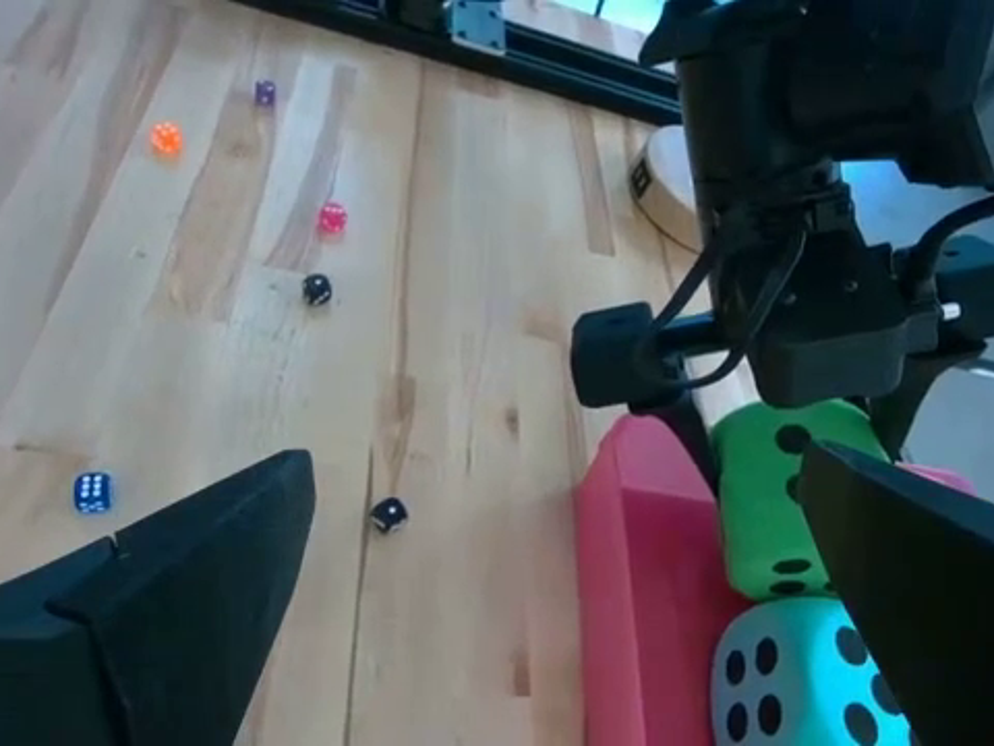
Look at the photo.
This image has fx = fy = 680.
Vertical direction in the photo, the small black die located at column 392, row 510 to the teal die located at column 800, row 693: down.
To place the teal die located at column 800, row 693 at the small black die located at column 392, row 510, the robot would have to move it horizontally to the left in the image.
